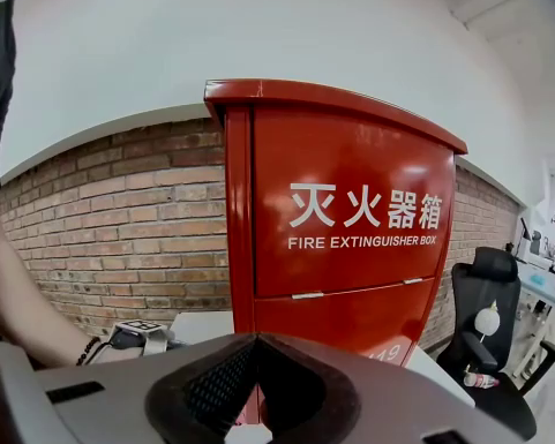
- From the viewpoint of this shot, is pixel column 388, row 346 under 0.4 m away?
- yes
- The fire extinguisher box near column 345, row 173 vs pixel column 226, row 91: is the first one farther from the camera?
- yes
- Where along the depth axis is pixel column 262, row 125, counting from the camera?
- It's about 0.155 m away.
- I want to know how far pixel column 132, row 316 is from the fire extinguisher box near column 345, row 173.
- About 0.885 m, straight-line.
